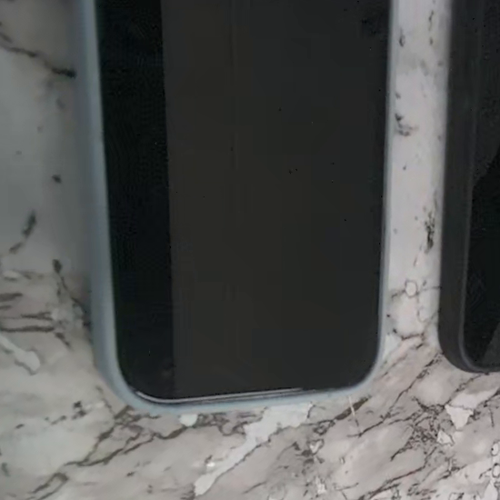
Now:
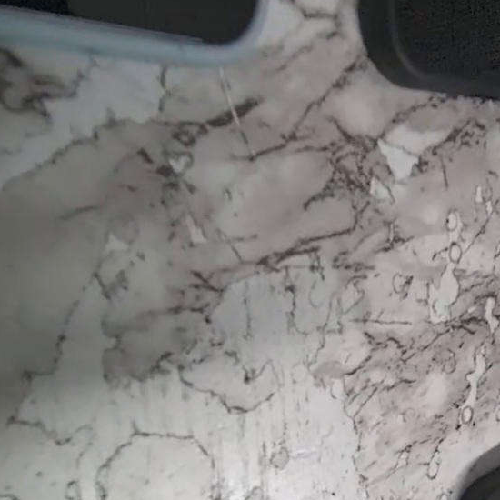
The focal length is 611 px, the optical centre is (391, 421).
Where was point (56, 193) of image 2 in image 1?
[242, 477]
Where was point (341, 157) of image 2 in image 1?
[419, 421]
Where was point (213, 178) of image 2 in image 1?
[334, 451]
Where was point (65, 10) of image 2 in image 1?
[270, 388]
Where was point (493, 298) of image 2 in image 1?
out of view
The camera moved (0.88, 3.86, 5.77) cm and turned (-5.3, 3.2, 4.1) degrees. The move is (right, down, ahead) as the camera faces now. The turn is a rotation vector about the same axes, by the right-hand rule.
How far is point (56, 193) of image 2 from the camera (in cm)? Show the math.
Match in image 1: (242, 477)
Lens distortion: small, but non-square pixels can throw off triangulation
Estimated depth ≈ 10.4 cm
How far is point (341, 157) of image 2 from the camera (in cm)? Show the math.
Match in image 1: (419, 421)
Lens distortion: small, but non-square pixels can throw off triangulation
Estimated depth ≈ 14.2 cm
